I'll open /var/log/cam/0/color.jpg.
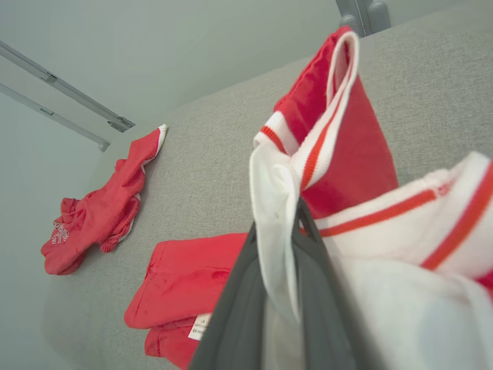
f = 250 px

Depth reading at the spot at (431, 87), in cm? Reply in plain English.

The estimated depth of the spot at (431, 87) from the camera is 23.3 centimetres.

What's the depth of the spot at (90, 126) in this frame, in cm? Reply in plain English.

Looking through the camera, the spot at (90, 126) is about 109.6 centimetres away.

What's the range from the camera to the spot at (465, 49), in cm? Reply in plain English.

The camera is separated from the spot at (465, 49) by 23.1 centimetres.

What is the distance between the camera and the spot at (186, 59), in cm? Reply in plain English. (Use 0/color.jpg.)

Looking through the camera, the spot at (186, 59) is about 78.1 centimetres away.

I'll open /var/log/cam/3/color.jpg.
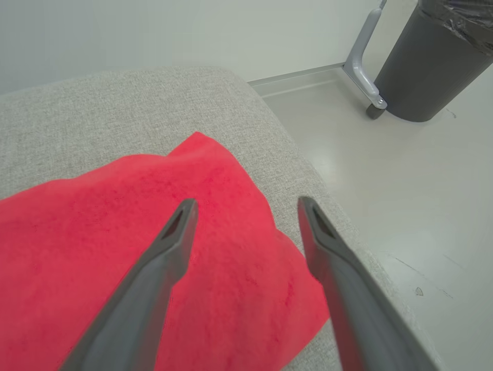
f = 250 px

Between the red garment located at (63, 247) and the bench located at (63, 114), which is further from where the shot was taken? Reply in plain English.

Ranking the bench located at (63, 114) and the red garment located at (63, 247) by depth, the farther comes out as the bench.

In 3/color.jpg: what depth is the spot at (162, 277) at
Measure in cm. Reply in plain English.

Relative to the camera, the spot at (162, 277) sits at a depth of 7.1 centimetres.

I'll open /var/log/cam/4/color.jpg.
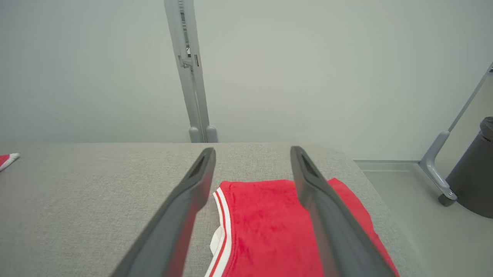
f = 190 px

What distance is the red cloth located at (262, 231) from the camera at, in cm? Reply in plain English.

From the viewpoint of this photo, the red cloth located at (262, 231) is 24.6 centimetres away.

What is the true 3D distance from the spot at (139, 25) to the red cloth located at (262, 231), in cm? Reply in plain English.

The spot at (139, 25) and the red cloth located at (262, 231) sit about 64.7 centimetres from each other.

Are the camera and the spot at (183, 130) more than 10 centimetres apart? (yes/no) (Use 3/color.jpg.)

yes

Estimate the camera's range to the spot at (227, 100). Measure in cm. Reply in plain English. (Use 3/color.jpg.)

The spot at (227, 100) lies at roughly 28.9 centimetres from the camera.

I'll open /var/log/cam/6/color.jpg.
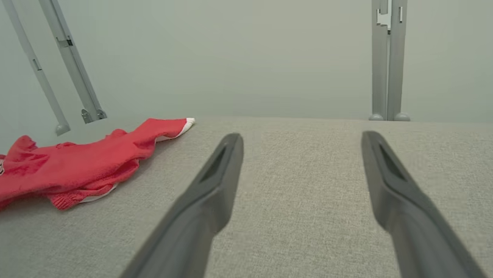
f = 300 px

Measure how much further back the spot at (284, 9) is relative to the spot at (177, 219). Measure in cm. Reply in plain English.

With the spot at (177, 219) set to zero depth, the spot at (284, 9) sits at 64.9 centimetres.

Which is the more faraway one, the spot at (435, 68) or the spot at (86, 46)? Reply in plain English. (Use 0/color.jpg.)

Of the two, the spot at (435, 68) and the spot at (86, 46), the farther is the spot at (86, 46).

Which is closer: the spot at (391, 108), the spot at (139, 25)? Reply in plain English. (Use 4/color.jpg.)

Out of the spot at (391, 108) and the spot at (139, 25), closest to the camera is the spot at (139, 25).

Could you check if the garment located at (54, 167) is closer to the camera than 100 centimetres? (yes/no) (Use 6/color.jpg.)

yes

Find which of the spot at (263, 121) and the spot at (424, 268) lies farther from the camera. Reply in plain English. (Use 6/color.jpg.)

From the camera's viewpoint, the farther of the spot at (263, 121) and the spot at (424, 268) is the spot at (263, 121).

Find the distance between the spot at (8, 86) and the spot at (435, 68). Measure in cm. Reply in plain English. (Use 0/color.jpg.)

The direct distance between the spot at (8, 86) and the spot at (435, 68) works out to 120.4 centimetres.

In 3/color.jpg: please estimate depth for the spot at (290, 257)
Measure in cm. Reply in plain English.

The depth at the spot at (290, 257) is 17.6 centimetres.

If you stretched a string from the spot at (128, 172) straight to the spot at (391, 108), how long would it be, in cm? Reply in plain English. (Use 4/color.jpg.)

From the spot at (128, 172) to the spot at (391, 108) it is 86.3 centimetres.

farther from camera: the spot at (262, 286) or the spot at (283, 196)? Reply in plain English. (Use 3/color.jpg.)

Of the spot at (262, 286) and the spot at (283, 196), the camera is farther from the spot at (283, 196).

